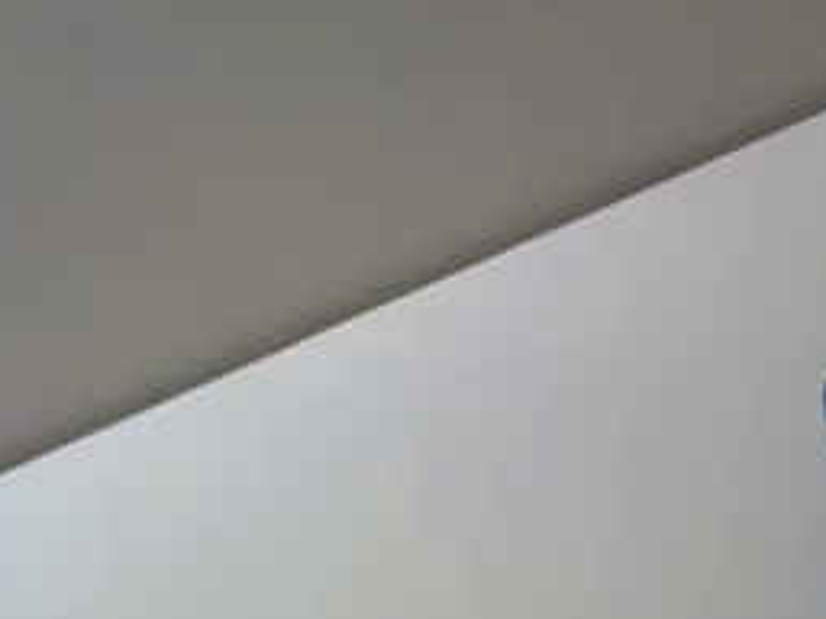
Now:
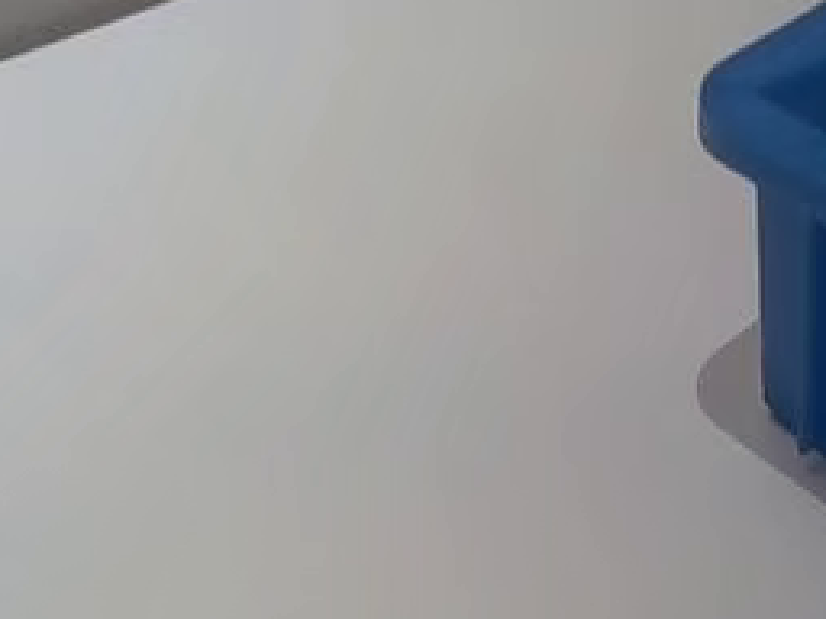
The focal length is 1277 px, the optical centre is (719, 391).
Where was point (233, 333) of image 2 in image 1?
[536, 512]
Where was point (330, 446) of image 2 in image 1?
[594, 597]
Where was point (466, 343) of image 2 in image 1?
[690, 526]
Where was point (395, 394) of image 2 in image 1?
[639, 562]
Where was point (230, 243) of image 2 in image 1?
[538, 444]
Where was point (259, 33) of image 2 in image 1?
[567, 275]
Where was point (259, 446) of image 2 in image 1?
[548, 595]
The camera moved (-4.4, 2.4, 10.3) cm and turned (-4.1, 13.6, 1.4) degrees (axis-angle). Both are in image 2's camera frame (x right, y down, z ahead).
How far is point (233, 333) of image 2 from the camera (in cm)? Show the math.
Same point in image 1: (536, 512)
Lens distortion: small
Corrected for the turn = (536, 512) rotated by (4.1, -13.6, -1.4) degrees = (213, 433)
Parallax in y = 433 - 333 = 100 px
Pixels from centre = 433 - 391 = 42 px
Depth = (focal length * move down - pixels from centre * move ahead) / parallax = (1277 * 2.4 - 42 * 10.3) / 100 = (3064.8 - 432.6) / 100 = 2632.2 / 100 = 26.3 cm
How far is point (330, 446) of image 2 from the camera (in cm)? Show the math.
Same point in image 1: (594, 597)
Lens distortion: small
Corrected for the turn = (594, 597) rotated by (4.1, -13.6, -1.4) degrees = (281, 519)
Parallax in y = 519 - 446 = 73 px
Pixels from centre = 519 - 391 = 128 px
Depth = (focal length * move down - pixels from centre * move ahead) / parallax = (1277 * 2.4 - 128 * 10.3) / 73 = (3064.8 - 1318.4) / 73 = 1746.4 / 73 = 23.9 cm
